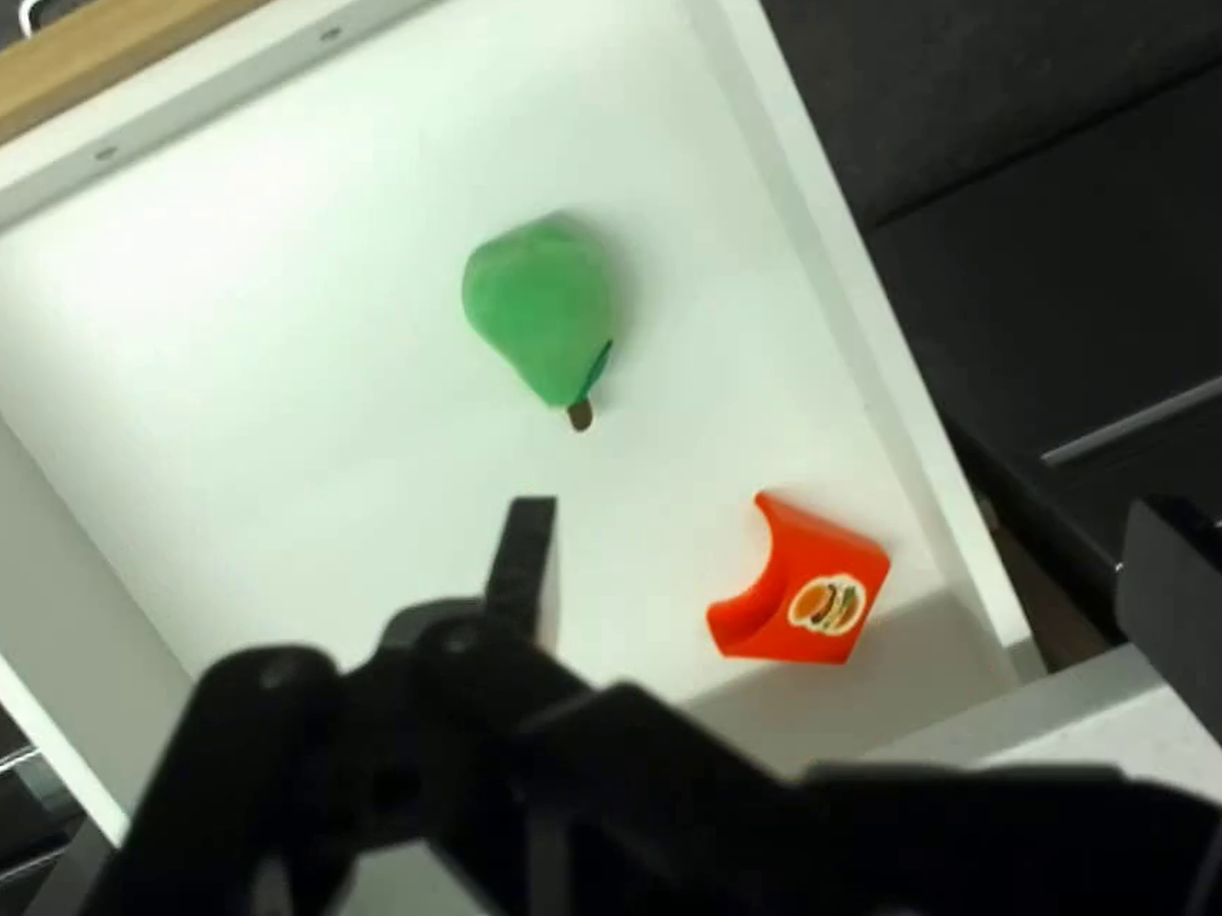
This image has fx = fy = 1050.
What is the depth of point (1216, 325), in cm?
57.6
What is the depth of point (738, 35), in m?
0.36
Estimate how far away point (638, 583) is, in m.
0.54
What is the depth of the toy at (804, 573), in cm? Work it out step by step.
True span ≈ 7.7 cm
Endpoints: (768, 660), (828, 519)
Span in the image = sqrt((828 - 768)^2 + (660 - 519)^2) = 153 px
Distance from the camera = focal length * true span / span in the image = 1050 * 7.7 / 153 = 52.8 cm
